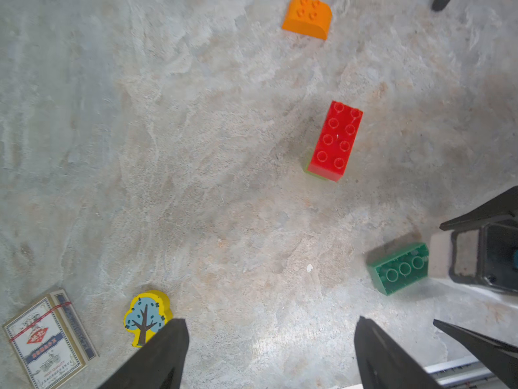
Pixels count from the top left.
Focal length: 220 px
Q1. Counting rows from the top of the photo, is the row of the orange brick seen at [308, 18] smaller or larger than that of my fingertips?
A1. The row number is smaller for the orange brick seen at [308, 18].

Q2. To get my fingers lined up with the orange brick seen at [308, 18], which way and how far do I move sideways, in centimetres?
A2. About 4.5 centimetres to the right, I think.

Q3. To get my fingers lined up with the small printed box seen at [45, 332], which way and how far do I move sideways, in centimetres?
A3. About 24.4 centimetres to the left, I think.

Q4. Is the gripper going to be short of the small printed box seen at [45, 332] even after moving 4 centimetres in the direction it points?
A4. yep

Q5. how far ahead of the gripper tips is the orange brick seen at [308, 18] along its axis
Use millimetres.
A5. Roughly 279 millimetres.

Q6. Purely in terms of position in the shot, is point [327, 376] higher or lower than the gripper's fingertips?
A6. Point [327, 376] is lower in the shot.

